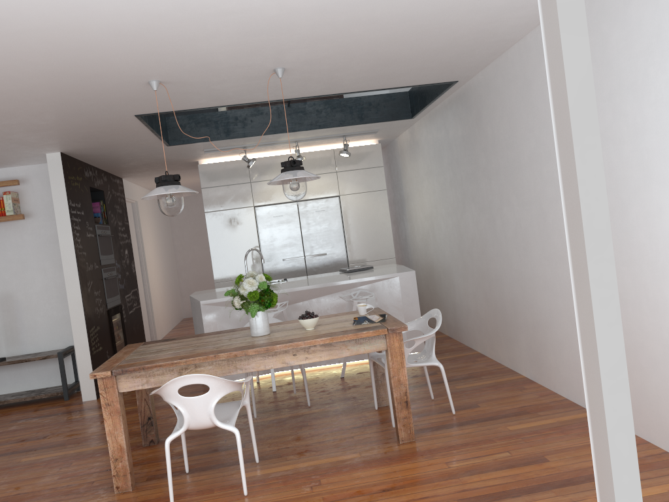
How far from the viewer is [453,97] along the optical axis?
5.47 m

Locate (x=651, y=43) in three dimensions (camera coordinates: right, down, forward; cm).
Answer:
(149, -98, 273)

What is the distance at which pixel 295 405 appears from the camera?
4.73 metres

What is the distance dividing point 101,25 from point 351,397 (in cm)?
325

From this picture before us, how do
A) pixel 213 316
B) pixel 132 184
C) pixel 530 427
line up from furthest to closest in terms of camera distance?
pixel 132 184 > pixel 213 316 > pixel 530 427

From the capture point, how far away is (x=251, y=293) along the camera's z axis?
3.84 metres

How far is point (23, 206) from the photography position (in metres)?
6.25

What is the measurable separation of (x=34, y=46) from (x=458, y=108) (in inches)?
142

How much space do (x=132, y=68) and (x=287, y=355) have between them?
1985 millimetres

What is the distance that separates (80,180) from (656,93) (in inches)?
218

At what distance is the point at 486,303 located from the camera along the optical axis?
5.33 metres

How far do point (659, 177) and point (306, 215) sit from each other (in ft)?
16.9

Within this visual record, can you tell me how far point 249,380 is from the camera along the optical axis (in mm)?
3279

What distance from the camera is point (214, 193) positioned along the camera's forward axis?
24.4 feet

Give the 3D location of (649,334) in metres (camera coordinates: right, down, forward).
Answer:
(1.65, 0.44, 3.04)

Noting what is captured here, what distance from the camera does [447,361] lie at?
5493 mm

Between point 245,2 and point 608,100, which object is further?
point 608,100

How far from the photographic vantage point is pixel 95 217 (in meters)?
6.77

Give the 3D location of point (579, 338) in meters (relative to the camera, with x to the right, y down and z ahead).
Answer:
(0.77, 0.28, 1.82)

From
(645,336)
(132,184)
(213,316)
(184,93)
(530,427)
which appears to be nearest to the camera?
(645,336)

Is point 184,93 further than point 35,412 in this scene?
No

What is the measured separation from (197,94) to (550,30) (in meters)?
3.09
